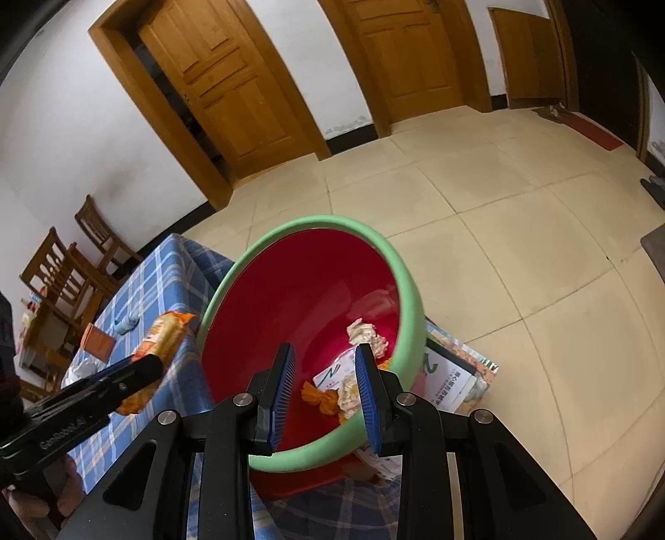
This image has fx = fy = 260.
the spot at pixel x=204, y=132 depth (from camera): 1797 millimetres
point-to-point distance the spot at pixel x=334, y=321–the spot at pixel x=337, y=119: 1540 millimetres
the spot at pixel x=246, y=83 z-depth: 1351 millimetres
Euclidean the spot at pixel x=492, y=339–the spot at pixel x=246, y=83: 2035 millimetres
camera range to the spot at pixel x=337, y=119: 1439 millimetres
